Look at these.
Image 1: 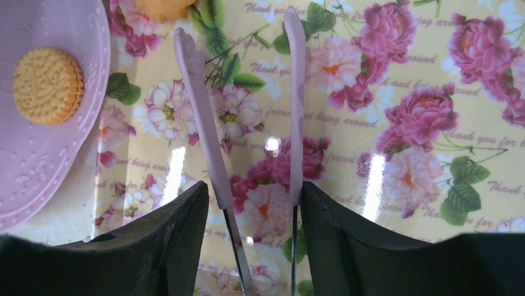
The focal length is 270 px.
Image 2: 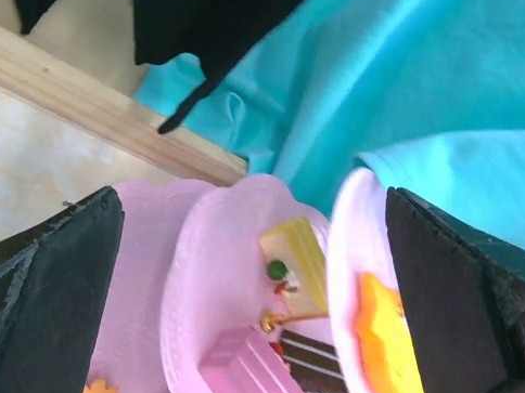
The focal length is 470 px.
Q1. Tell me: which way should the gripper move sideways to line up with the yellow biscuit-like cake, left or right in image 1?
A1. left

